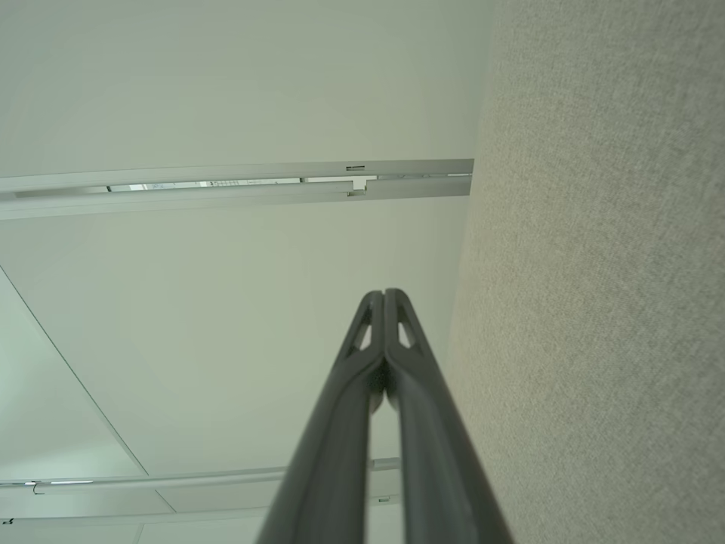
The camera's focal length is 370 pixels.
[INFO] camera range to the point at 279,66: 22.7 inches
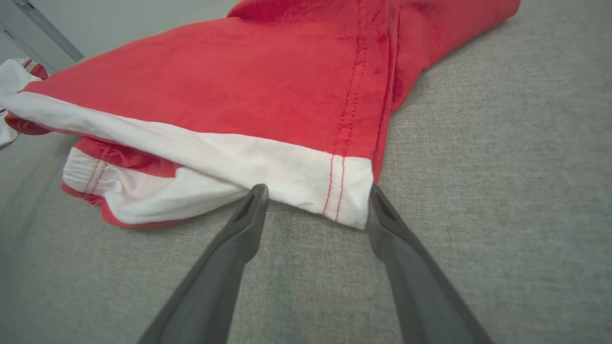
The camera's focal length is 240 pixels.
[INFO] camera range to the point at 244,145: 4.7 inches
